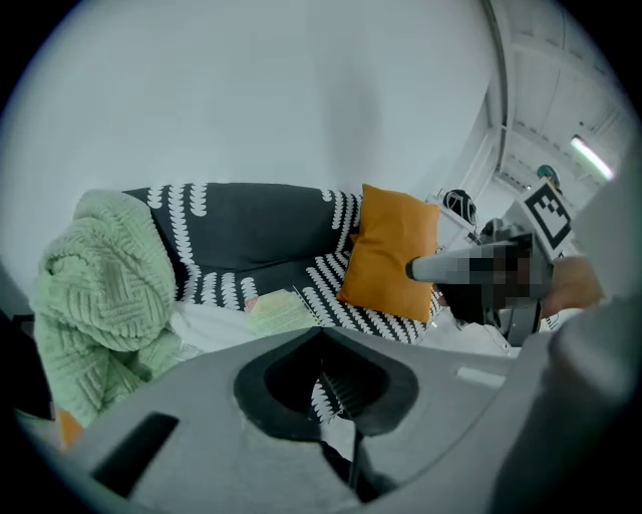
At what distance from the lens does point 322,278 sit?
0.631 m

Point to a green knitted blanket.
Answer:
(100, 291)

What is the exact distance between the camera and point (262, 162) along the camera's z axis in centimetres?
43.8

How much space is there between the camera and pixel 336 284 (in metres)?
0.627

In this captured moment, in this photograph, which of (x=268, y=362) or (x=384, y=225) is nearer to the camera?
(x=268, y=362)

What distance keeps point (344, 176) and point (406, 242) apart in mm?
397

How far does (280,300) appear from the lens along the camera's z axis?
0.432m

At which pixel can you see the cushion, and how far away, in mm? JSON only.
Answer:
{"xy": [386, 257], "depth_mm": 528}

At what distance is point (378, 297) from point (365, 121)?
71.4cm

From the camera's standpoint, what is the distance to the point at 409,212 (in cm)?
53.4

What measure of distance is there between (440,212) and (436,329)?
0.996 m

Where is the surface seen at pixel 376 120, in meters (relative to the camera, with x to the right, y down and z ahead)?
(0.241, -0.586, 0.509)

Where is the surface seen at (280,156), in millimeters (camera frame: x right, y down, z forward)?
(-140, -339, 455)

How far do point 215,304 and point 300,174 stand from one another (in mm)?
543

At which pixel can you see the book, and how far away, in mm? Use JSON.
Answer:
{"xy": [276, 311], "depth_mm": 403}

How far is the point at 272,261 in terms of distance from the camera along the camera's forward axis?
0.588 meters

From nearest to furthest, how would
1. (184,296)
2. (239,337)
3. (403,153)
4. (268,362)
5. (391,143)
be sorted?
(268,362)
(239,337)
(184,296)
(391,143)
(403,153)

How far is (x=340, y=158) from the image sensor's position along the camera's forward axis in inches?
22.41

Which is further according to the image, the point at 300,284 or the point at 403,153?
the point at 403,153

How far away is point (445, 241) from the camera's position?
116.0 centimetres
